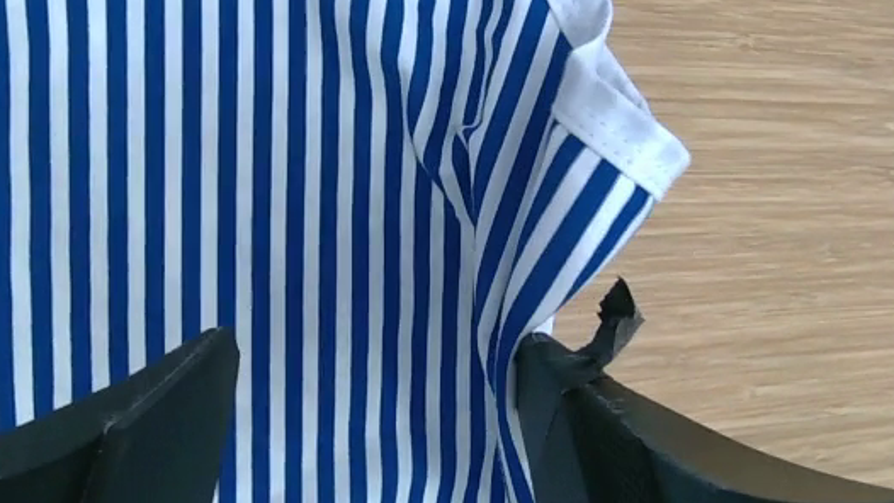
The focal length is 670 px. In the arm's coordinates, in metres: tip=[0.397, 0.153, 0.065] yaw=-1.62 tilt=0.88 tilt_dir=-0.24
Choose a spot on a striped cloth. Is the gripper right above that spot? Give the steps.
Striped cloth: at (316, 109)
Where the gripper would land: (337, 328)
Offset right in the image ≈ -0.007 m
Offset up in the image ≈ 0.064 m
Image right, in the arm's axes = (cos(yaw), sin(yaw)) = (cos(-1.62), sin(-1.62)) = (-0.049, -0.999)
Image up, in the arm's axes = (-sin(yaw), cos(yaw)) = (0.999, -0.049)
Move = offset right × image right + offset up × image up = -0.007 × (-0.049, -0.999) + 0.064 × (0.999, -0.049) = (0.064, 0.004) m
Goal = tip + move = (0.397, 0.153) + (0.064, 0.004) = (0.461, 0.157) m
Length of the move = √(0.064² + 0.004²) = 0.064 m
Lined up (within 0.02 m)? 0.064 ≥ 0.02, so no
